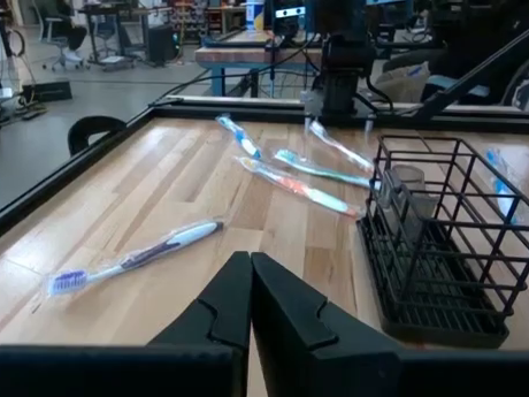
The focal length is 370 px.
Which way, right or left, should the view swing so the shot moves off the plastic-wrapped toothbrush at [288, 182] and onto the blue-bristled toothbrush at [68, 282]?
left
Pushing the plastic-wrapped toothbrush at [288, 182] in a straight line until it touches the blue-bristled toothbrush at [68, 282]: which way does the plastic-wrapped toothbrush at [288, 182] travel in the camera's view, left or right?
left
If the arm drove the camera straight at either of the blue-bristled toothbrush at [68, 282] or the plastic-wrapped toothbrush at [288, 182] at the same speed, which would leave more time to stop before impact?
the plastic-wrapped toothbrush
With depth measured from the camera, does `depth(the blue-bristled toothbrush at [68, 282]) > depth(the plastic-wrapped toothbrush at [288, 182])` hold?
no
